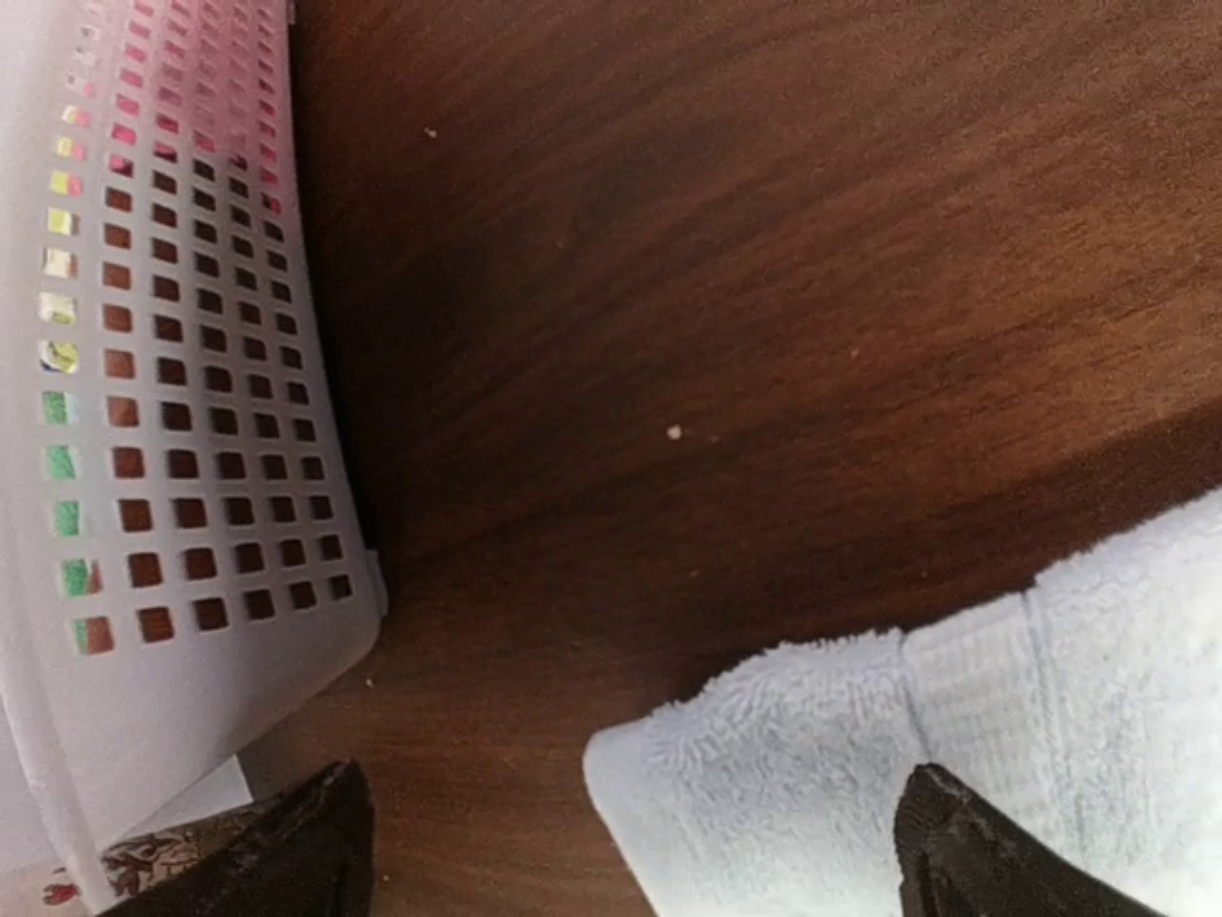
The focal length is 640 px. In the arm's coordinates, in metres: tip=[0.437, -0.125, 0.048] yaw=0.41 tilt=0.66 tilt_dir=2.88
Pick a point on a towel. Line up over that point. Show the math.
Towel: at (1066, 696)
Where the gripper would land: (714, 742)
Offset right in the image ≈ 0.064 m
Offset up in the image ≈ 0.019 m
Image right, in the arm's axes = (cos(yaw), sin(yaw)) = (cos(0.41), sin(0.41)) = (0.917, 0.399)
Image up, in the arm's axes = (-sin(yaw), cos(yaw)) = (-0.399, 0.917)
Move = offset right × image right + offset up × image up = 0.064 × (0.917, 0.399) + 0.019 × (-0.399, 0.917) = (0.051, 0.043) m
Target = tip + move = (0.437, -0.125) + (0.051, 0.043) = (0.488, -0.082) m
Distance to move = √(0.051² + 0.043²) = 0.067 m
Lined up before moving (within 0.02 m)? 0.067 ≥ 0.02, so no
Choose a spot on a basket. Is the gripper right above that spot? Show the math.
Basket: at (188, 581)
Where the gripper would land: (714, 742)
Offset right in the image ≈ -0.083 m
Offset up in the image ≈ 0.032 m
Image right, in the arm's axes = (cos(yaw), sin(yaw)) = (cos(0.41), sin(0.41)) = (0.917, 0.399)
Image up, in the arm's axes = (-sin(yaw), cos(yaw)) = (-0.399, 0.917)
Move = offset right × image right + offset up × image up = -0.083 × (0.917, 0.399) + 0.032 × (-0.399, 0.917) = (-0.089, -0.004) m
Target = tip + move = (0.437, -0.125) + (-0.089, -0.004) = (0.348, -0.129) m
Distance to move = √((-0.089)² + (-0.004)²) = 0.089 m
Lined up (within 0.02 m)? 0.089 ≥ 0.02, so no
